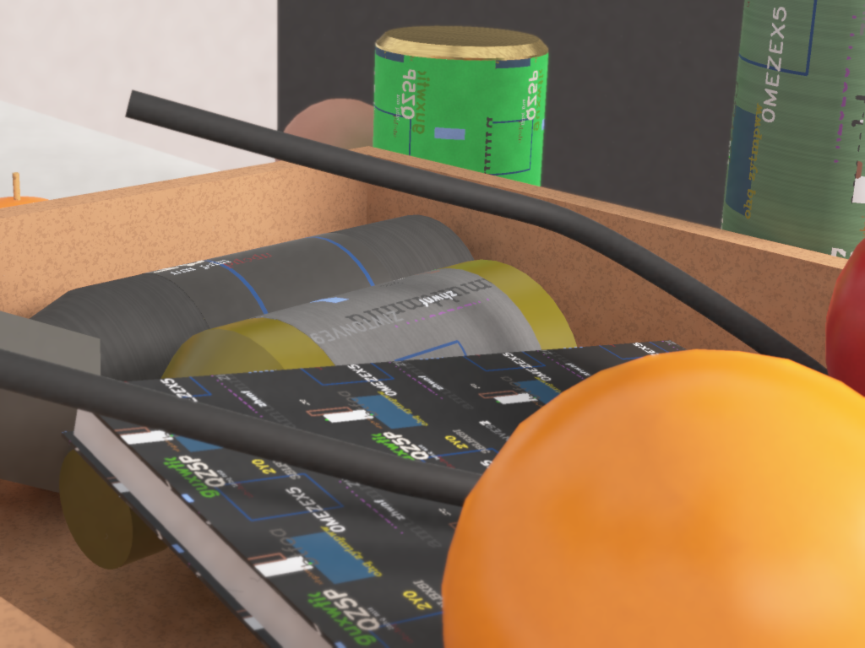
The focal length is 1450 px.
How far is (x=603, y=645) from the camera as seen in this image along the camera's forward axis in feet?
0.566

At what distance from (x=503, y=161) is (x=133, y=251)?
0.183 meters

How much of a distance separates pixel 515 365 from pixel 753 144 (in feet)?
0.424

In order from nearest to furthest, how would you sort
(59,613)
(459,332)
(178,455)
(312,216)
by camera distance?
(178,455) < (59,613) < (459,332) < (312,216)

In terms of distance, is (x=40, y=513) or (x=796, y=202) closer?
(x=40, y=513)

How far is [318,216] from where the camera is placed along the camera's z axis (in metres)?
0.541

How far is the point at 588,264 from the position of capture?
489 mm

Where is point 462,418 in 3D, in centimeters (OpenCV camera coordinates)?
(0.7, 2.2, 33.6)

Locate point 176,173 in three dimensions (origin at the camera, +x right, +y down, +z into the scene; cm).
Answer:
(-14.8, -8.7, 84.2)

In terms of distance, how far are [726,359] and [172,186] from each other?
32.5cm

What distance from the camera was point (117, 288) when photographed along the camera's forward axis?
0.420m

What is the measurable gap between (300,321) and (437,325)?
0.128 ft

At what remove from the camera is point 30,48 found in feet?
4.900

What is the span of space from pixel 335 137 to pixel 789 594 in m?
0.542

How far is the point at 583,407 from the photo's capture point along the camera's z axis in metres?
0.193

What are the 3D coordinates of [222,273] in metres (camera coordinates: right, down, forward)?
(-0.064, -0.015, 0.441)

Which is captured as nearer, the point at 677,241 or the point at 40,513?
the point at 40,513

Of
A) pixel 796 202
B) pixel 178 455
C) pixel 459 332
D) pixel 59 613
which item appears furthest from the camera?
pixel 796 202

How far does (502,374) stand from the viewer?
369mm

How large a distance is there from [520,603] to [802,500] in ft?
0.120

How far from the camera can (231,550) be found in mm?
262

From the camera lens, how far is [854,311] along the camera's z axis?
0.308 m
